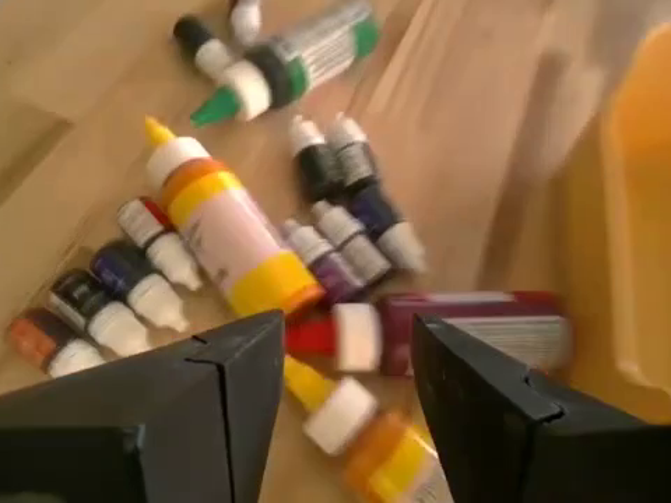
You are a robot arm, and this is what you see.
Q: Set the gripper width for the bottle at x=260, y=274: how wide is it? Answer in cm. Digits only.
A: 3.2
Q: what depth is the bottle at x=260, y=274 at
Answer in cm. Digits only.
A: 17.9
